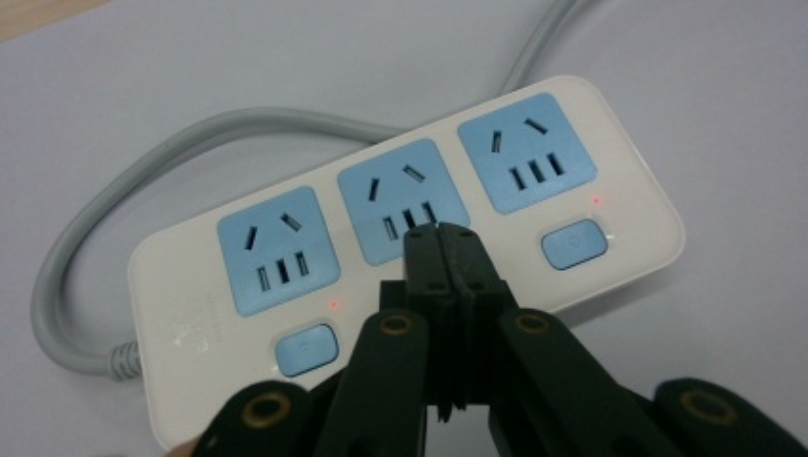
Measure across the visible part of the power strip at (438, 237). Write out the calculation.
True span: about 16.3 cm
Endpoints: (142, 349), (641, 161)
Apparent span = sqrt((641 - 142)^2 + (349 - 161)^2) = 533 px
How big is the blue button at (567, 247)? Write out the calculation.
True span: about 1.8 cm
Endpoints: (545, 256), (600, 234)
Apparent span = sqrt((600 - 545)^2 + (256 - 234)^2) = 59 px
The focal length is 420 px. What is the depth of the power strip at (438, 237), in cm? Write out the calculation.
Distance from the camera = focal length * true span / apparent span = 420 * 16.3 / 533 = 12.8 cm
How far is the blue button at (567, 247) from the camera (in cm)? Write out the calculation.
Distance from the camera = focal length * true span / apparent span = 420 * 1.8 / 59 = 12.8 cm
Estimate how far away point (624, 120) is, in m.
0.16
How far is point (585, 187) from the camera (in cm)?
12.5
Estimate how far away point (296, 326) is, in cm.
12.2
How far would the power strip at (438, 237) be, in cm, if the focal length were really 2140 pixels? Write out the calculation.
Distance from the camera = focal length * true span / apparent span = 2140 * 16.3 / 533 = 65.4 cm
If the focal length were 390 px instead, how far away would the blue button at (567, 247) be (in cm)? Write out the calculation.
Distance from the camera = focal length * true span / apparent span = 390 * 1.8 / 59 = 11.9 cm
